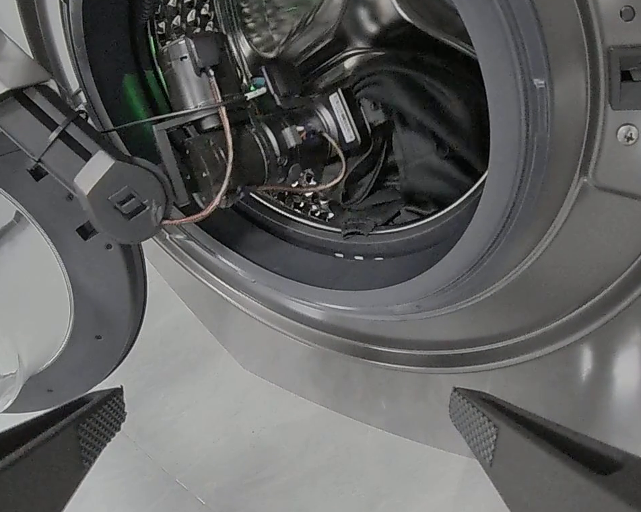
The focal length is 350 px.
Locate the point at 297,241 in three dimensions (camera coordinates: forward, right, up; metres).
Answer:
(0.342, -0.022, 0.014)

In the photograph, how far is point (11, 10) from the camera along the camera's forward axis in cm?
18.7

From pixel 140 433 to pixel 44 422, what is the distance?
70.0 cm

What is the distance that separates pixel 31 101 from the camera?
0.149 m

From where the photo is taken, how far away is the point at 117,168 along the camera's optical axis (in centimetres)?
17.1

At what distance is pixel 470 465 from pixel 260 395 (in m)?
0.358

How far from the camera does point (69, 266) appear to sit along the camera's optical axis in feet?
1.014

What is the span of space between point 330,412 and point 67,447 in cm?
51.9

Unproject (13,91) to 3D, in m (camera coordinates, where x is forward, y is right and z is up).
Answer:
(0.137, -0.172, 0.089)

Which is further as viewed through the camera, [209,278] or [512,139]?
[209,278]

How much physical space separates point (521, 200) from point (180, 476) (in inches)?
25.40

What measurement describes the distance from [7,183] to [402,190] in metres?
0.378

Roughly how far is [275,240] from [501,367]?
8.78 inches

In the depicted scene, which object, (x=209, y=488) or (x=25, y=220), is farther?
(x=209, y=488)

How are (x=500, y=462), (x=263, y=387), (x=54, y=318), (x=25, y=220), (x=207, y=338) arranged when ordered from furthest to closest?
1. (x=207, y=338)
2. (x=263, y=387)
3. (x=54, y=318)
4. (x=25, y=220)
5. (x=500, y=462)

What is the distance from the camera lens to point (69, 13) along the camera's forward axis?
16.8 cm

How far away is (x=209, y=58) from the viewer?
0.192 meters

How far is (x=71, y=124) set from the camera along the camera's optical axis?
0.536 ft

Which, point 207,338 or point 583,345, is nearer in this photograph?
point 583,345

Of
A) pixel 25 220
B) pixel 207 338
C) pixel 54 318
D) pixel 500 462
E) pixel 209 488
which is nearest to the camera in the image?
pixel 500 462

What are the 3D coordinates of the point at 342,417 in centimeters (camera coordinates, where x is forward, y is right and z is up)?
(52.3, 3.7, -25.0)

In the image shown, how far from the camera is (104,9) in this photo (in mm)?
180

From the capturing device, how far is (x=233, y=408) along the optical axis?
1.962 ft
